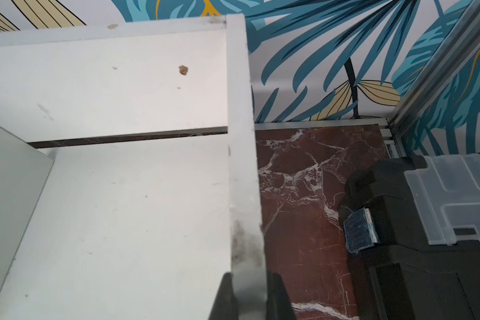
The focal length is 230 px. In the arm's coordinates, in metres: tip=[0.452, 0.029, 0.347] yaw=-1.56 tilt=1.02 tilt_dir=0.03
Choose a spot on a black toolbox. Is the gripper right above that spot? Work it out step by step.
Black toolbox: at (464, 271)
Going straight down, the gripper lands at: (255, 286)
Gap right in the picture: about 0.205 m
Gap up in the picture: about 0.024 m
Picture right, in the arm's axes = (cos(yaw), sin(yaw)) = (cos(-1.56), sin(-1.56)) = (0.011, -1.000)
Picture up, in the arm's axes = (-sin(yaw), cos(yaw)) = (1.000, 0.011)
Move = gap right * picture right + gap up * picture up = 0.205 * (0.011, -1.000) + 0.024 * (1.000, 0.011) = (0.026, -0.205) m
Target = tip + move = (0.452, 0.029) + (0.026, -0.205) = (0.478, -0.176) m
Length of the move = sqrt(0.026^2 + (-0.205)^2) = 0.207 m
Lined up (within 0.02 m)? 0.207 >= 0.02, so no
